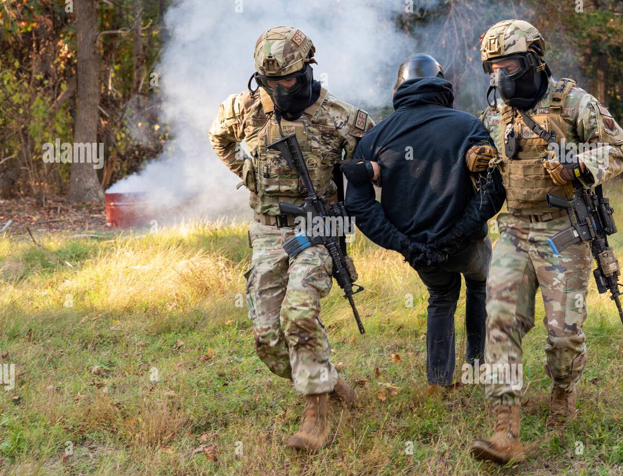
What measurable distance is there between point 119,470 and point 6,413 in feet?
4.06

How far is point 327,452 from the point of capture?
146 inches

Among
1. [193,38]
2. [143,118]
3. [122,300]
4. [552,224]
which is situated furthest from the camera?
[143,118]

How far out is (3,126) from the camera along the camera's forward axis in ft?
51.1

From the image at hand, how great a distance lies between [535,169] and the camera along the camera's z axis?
12.1ft

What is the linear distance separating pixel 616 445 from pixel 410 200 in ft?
5.59

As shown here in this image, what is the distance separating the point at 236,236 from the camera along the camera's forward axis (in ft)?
27.1

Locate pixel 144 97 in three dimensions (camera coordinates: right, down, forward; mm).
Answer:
(-3901, -3273, 16947)

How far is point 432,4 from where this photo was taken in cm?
1259

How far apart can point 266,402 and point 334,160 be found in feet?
5.29

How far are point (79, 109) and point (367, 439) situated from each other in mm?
12341

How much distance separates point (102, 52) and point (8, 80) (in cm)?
229

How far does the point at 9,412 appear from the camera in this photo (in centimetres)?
451

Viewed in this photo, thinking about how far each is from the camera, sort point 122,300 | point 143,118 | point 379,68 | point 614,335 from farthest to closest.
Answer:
1. point 143,118
2. point 379,68
3. point 122,300
4. point 614,335

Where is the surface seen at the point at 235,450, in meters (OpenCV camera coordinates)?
(-0.41, 1.14, 3.85)

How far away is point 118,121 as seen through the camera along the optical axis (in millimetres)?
16679

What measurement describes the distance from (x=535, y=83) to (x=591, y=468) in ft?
6.46

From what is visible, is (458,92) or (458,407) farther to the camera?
(458,92)

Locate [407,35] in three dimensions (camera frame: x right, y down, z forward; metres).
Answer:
(1.69, -3.57, 12.73)

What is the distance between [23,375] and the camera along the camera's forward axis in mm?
5191

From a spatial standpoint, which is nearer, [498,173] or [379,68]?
[498,173]

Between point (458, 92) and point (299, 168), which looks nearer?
point (299, 168)

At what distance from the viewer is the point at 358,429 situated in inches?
156
